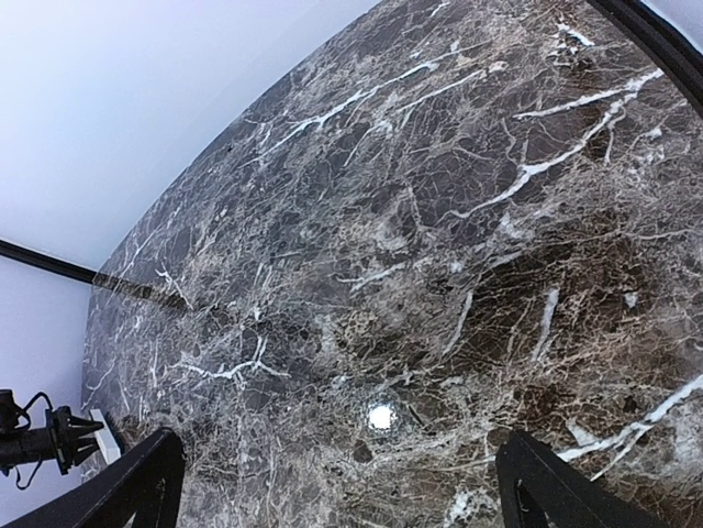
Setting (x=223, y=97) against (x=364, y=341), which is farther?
(x=223, y=97)

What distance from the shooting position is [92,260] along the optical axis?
0.848 metres

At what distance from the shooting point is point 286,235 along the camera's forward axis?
0.356 m

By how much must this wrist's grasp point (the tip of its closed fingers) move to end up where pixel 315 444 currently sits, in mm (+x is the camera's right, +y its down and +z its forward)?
(-19, 84, 169)

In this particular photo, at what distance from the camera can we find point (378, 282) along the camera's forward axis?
271 millimetres

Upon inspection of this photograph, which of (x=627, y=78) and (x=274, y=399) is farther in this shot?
(x=274, y=399)

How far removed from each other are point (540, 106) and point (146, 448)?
28.4 cm

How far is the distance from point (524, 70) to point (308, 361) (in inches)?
11.16

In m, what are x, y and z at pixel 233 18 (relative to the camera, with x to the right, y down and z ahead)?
(-0.140, -0.320, 0.404)

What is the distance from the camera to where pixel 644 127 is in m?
0.170

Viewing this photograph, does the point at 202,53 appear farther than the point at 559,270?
Yes

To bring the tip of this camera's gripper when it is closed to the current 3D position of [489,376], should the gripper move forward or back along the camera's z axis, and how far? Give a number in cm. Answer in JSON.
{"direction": "forward", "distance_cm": 10.6}

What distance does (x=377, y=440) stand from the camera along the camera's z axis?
0.761ft

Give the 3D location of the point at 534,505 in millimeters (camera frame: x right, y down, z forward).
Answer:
(51, 64, 77)

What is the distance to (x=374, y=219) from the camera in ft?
0.956

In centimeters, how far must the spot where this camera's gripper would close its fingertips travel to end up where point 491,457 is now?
13.5

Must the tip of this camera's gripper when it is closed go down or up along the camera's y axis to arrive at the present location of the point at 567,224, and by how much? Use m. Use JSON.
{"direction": "up", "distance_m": 0.075}

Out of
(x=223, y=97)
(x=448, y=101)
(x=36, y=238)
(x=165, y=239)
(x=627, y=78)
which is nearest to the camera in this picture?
(x=627, y=78)

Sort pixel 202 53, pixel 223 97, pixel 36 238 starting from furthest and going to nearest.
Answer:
1. pixel 36 238
2. pixel 223 97
3. pixel 202 53

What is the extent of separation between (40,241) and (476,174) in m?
0.997

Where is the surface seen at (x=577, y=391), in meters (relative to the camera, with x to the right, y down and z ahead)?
(0.125, 0.067, 0.165)

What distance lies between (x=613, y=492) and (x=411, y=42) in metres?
0.395

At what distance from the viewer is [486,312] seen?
0.213 m

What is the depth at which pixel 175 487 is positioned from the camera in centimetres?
8.6

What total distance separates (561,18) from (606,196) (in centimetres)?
16.6

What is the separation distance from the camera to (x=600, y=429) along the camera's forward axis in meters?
0.150

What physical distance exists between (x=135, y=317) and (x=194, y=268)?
206 millimetres
